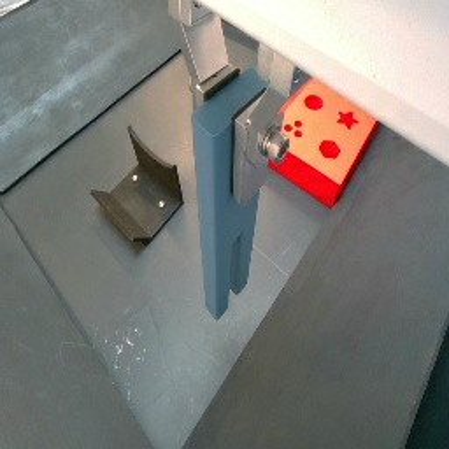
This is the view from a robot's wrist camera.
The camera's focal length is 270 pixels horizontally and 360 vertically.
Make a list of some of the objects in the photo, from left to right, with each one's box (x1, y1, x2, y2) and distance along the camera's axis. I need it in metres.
black curved bracket: [91, 126, 182, 244]; 0.497 m
red shape sorter box: [270, 79, 377, 207]; 0.472 m

